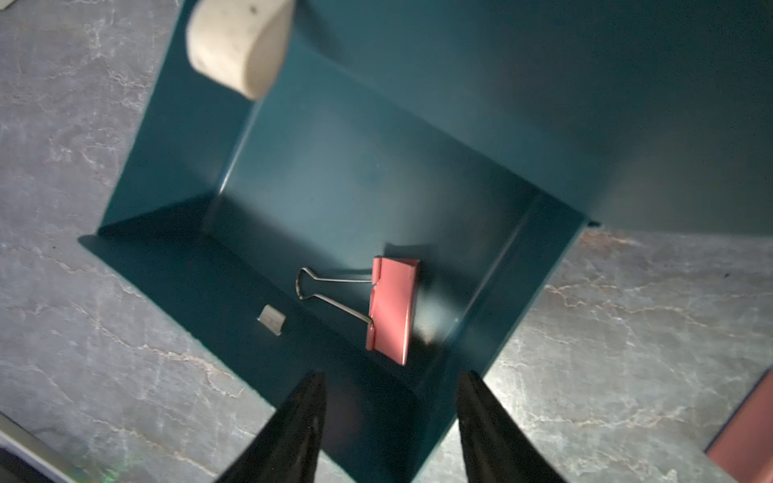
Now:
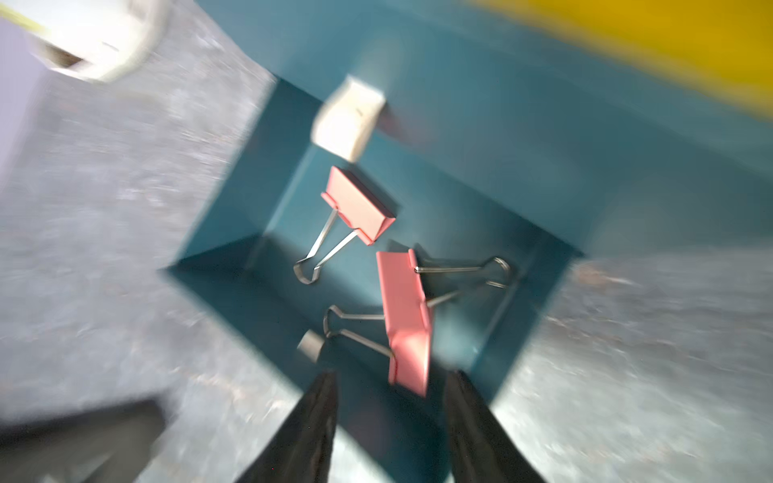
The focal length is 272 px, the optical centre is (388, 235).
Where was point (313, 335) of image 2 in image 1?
[275, 308]
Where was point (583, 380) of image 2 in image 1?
[576, 350]
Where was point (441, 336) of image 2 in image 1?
[423, 306]
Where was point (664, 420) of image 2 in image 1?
[660, 388]
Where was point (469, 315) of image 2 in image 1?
[454, 283]
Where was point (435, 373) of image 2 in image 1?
[415, 341]
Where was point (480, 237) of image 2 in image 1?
[468, 195]
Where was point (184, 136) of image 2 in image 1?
[115, 81]
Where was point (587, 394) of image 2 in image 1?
[579, 364]
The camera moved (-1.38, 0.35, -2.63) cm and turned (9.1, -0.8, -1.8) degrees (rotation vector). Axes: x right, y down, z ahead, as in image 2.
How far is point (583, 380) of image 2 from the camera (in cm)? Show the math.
Same point in image 1: (576, 350)
Lens distortion: small, but non-square pixels can throw off triangulation
Depth ≈ 16.2 cm
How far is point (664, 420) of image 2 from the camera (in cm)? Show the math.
Same point in image 1: (660, 388)
Lens distortion: small, but non-square pixels can throw off triangulation
Depth ≈ 15.1 cm
